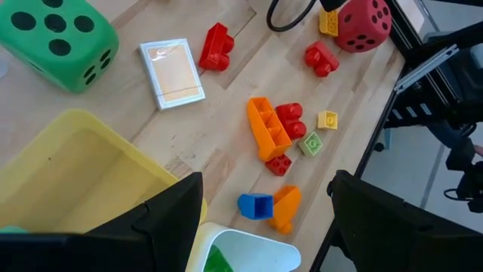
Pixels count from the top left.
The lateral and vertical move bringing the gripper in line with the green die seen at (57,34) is 185 mm left and 70 mm up.
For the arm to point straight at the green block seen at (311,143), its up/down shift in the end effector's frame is 103 mm down.
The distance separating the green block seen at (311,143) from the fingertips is 347 mm.
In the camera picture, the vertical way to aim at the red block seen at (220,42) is up.
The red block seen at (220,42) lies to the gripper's left.
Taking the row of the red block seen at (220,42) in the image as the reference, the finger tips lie below it.
